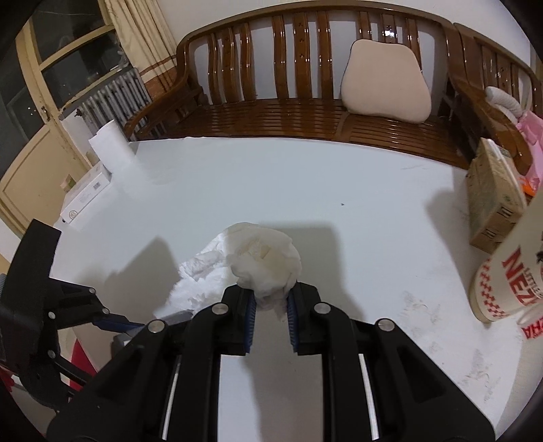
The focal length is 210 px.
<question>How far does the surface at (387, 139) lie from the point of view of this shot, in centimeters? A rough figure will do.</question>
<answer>Approx. 68 centimeters.</answer>
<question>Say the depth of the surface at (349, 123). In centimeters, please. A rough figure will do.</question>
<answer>Approx. 79 centimeters.</answer>
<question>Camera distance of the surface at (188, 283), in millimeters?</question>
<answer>Approx. 128 millimeters.</answer>
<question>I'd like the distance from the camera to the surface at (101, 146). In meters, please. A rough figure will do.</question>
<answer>Approx. 0.38 meters.</answer>
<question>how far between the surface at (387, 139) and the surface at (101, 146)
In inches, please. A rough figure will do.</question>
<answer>Approx. 37 inches.</answer>
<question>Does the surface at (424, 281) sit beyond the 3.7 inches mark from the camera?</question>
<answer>Yes.</answer>
